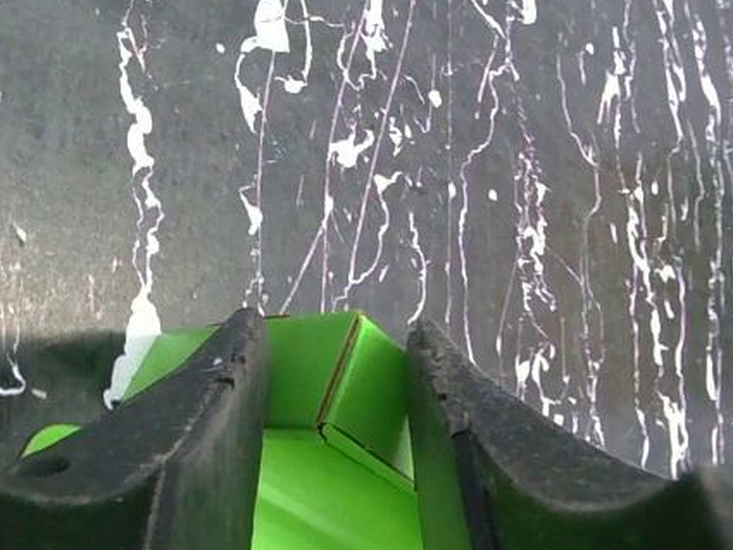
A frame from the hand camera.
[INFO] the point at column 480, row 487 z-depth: 65 millimeters.
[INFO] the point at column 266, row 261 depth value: 225 millimeters.
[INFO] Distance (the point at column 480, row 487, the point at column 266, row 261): 166 millimeters.
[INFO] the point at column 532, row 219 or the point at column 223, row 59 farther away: The point at column 532, row 219.
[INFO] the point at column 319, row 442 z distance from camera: 129 millimeters.
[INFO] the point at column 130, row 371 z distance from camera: 192 millimeters.
